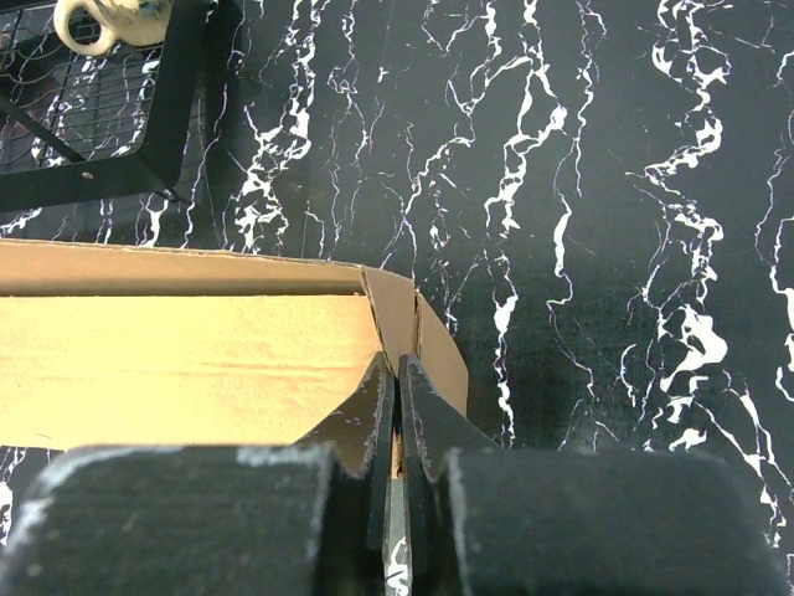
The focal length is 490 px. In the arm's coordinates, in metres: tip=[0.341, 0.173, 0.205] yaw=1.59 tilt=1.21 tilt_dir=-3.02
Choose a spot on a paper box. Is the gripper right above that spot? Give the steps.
Paper box: pixel (187, 360)
Going straight down, the gripper lands at: (474, 421)
Offset right in the picture ~ -0.083 m
Offset up in the picture ~ 0.008 m
Picture right, in the arm's axes = (cos(yaw), sin(yaw)) = (cos(1.59), sin(1.59)) = (-0.019, 1.000)
Picture up, in the arm's axes = (-sin(yaw), cos(yaw)) = (-1.000, -0.019)
Move = offset right * picture right + offset up * picture up = -0.083 * (-0.019, 1.000) + 0.008 * (-1.000, -0.019) = (-0.006, -0.083) m
New position = tip + move = (0.341, 0.173) + (-0.006, -0.083) = (0.335, 0.090) m
Distance to move = sqrt((-0.006)**2 + (-0.083)**2) = 0.083 m
Lined up (within 0.02 m)? 0.083 >= 0.02, so no
